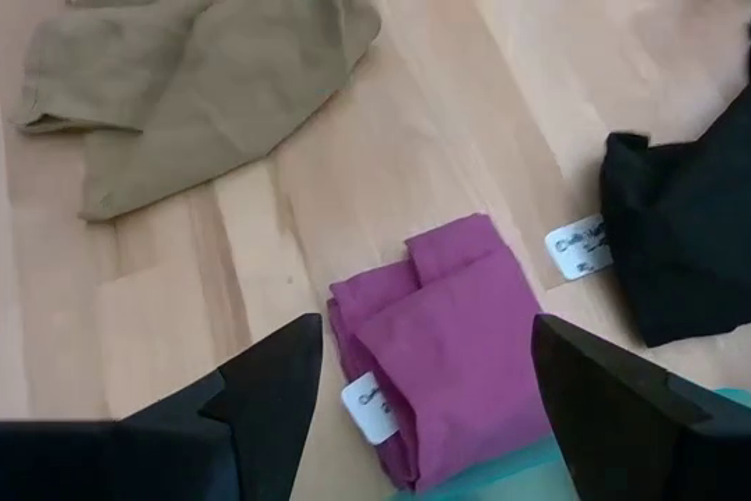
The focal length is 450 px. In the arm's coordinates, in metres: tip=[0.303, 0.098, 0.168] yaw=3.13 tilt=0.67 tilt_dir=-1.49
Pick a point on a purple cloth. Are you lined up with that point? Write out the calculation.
Purple cloth: pixel (433, 313)
Spot straight below the gripper: (426, 364)
Offset right in the picture ≈ 0.005 m
Offset up in the picture ≈ 0.027 m
Picture right, in the arm's axes = (cos(yaw), sin(yaw)) = (cos(3.13), sin(3.13)) = (-1.000, 0.012)
Picture up, in the arm's axes = (-sin(yaw), cos(yaw)) = (-0.012, -1.000)
Move = offset right * picture right + offset up * picture up = 0.005 * (-1.000, 0.012) + 0.027 * (-0.012, -1.000) = (-0.005, -0.027) m
New position = tip + move = (0.303, 0.098) + (-0.005, -0.027) = (0.298, 0.071) m
Length of the move = sqrt((-0.005)^2 + (-0.027)^2) = 0.027 m
Lined up (within 0.02 m)? 0.027 >= 0.02, so no
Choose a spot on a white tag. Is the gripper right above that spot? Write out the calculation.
White tag: pixel (365, 402)
Spot straight below the gripper: (426, 364)
Offset right in the picture ≈ -0.034 m
Offset up in the picture ≈ -0.019 m
Picture right, in the arm's axes = (cos(yaw), sin(yaw)) = (cos(3.13), sin(3.13)) = (-1.000, 0.012)
Picture up, in the arm's axes = (-sin(yaw), cos(yaw)) = (-0.012, -1.000)
Move = offset right * picture right + offset up * picture up = -0.034 * (-1.000, 0.012) + (-0.019) * (-0.012, -1.000) = (0.034, 0.019) m
New position = tip + move = (0.303, 0.098) + (0.034, 0.019) = (0.337, 0.117) m
Length of the move = sqrt(0.034^2 + 0.019^2) = 0.039 m
Lined up (within 0.02 m)? 0.039 >= 0.02, so no
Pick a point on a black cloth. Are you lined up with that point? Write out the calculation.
Black cloth: pixel (714, 201)
Spot straight below the gripper: (426, 364)
Offset right in the picture ≈ 0.171 m
Offset up in the picture ≈ 0.092 m
Picture right, in the arm's axes = (cos(yaw), sin(yaw)) = (cos(3.13), sin(3.13)) = (-1.000, 0.012)
Picture up, in the arm's axes = (-sin(yaw), cos(yaw)) = (-0.012, -1.000)
Move = offset right * picture right + offset up * picture up = 0.171 * (-1.000, 0.012) + 0.092 * (-0.012, -1.000) = (-0.172, -0.090) m
New position = tip + move = (0.303, 0.098) + (-0.172, -0.090) = (0.131, 0.008) m
Length of the move = sqrt((-0.172)^2 + (-0.090)^2) = 0.194 m
Lined up (within 0.02 m)? 0.194 >= 0.02, so no
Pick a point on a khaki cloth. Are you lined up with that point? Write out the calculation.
Khaki cloth: pixel (192, 78)
Spot straight below the gripper: (426, 364)
Offset right in the picture ≈ -0.151 m
Offset up in the picture ≈ 0.187 m
Picture right, in the arm's axes = (cos(yaw), sin(yaw)) = (cos(3.13), sin(3.13)) = (-1.000, 0.012)
Picture up, in the arm's axes = (-sin(yaw), cos(yaw)) = (-0.012, -1.000)
Move = offset right * picture right + offset up * picture up = -0.151 * (-1.000, 0.012) + 0.187 * (-0.012, -1.000) = (0.149, -0.189) m
New position = tip + move = (0.303, 0.098) + (0.149, -0.189) = (0.452, -0.091) m
Length of the move = sqrt(0.149^2 + (-0.189)^2) = 0.241 m
Lined up (within 0.02 m)? 0.241 >= 0.02, so no
